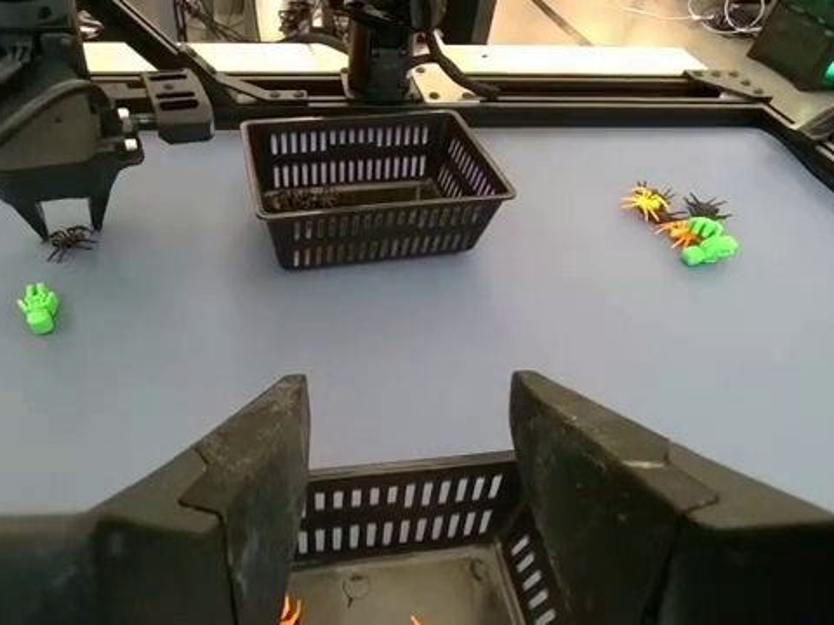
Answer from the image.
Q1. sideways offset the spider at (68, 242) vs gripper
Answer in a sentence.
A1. Measured left/right from the fingertips, the spider at (68, 242) sits 195mm to the left.

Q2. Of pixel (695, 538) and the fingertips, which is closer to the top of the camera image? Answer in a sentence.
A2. The fingertips are closer to the top edge than pixel (695, 538).

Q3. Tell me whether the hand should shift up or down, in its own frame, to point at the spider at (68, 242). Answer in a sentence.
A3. For pointing at the spider at (68, 242), the required vertical shift in gripper coordinates is down.

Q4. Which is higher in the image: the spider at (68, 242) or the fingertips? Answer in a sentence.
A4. The spider at (68, 242) is higher in the image.

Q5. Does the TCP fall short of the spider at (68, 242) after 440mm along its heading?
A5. No.

